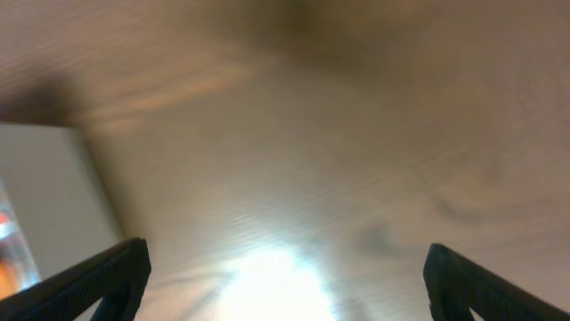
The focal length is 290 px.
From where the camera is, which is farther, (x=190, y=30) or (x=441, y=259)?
(x=190, y=30)

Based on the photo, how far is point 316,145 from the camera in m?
0.288

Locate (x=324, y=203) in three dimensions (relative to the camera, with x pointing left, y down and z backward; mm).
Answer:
(-42, 44, -289)

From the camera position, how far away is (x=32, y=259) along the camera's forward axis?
20.5 centimetres

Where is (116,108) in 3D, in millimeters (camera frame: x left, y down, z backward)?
(174, -53, -301)

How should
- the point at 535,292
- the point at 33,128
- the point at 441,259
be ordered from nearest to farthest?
the point at 441,259 → the point at 33,128 → the point at 535,292

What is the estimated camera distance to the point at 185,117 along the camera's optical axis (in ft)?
0.972

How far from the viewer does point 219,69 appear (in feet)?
0.960

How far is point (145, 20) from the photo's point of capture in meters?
0.296

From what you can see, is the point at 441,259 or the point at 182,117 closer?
the point at 441,259

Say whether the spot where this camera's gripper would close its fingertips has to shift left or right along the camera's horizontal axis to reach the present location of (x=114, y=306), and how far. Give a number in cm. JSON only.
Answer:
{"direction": "left", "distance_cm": 4.7}

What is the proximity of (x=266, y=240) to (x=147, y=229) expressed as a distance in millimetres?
127

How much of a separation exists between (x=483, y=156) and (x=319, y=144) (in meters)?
0.159

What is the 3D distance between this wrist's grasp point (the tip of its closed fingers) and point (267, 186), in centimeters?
19.9

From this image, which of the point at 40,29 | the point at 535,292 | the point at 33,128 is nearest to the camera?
the point at 33,128

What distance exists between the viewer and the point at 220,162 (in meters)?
0.295

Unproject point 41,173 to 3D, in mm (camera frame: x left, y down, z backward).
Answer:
(203, 12, -241)

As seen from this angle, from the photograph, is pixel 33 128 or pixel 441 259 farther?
pixel 33 128

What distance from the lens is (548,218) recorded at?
0.902 ft

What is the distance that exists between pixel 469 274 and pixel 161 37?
0.321m

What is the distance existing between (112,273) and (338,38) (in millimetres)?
275

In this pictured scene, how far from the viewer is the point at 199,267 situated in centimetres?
30.0

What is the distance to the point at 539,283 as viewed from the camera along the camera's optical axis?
0.910ft

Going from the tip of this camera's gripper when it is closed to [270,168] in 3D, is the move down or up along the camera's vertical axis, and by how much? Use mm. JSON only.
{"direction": "up", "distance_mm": 26}

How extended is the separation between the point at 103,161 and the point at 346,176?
254mm

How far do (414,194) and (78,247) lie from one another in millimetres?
309

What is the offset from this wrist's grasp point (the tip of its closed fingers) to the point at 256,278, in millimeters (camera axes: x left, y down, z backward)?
(27, 88, -202)
